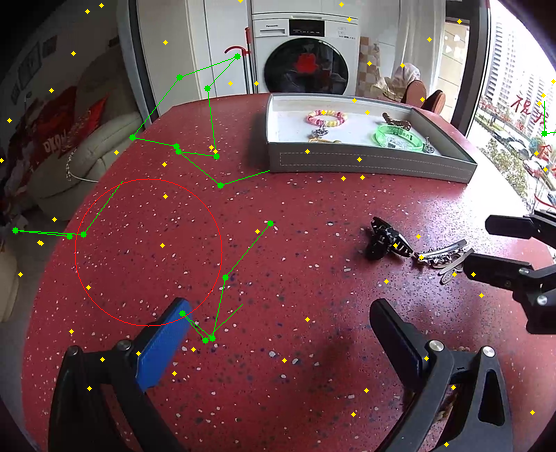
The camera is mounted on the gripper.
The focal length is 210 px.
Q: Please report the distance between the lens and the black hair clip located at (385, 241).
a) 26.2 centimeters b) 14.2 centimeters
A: b
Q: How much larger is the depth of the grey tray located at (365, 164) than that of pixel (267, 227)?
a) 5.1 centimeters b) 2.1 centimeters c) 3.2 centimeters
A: c
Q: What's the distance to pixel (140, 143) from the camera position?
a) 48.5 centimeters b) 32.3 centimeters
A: b
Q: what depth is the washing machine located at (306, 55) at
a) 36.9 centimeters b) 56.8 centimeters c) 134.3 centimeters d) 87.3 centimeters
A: d
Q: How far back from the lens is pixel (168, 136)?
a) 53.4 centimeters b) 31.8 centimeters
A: b
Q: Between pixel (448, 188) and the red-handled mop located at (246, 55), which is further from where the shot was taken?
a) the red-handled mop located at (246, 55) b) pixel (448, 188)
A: a
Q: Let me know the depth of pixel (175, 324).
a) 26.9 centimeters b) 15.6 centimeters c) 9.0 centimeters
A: c
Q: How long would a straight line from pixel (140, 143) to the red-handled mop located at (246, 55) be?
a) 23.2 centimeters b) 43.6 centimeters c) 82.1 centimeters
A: c
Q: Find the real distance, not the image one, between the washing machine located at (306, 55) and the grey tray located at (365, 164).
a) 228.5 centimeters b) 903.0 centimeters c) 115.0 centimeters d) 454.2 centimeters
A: c
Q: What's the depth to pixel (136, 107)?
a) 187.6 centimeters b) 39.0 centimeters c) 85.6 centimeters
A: c
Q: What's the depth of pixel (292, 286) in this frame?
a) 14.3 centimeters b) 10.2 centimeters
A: a
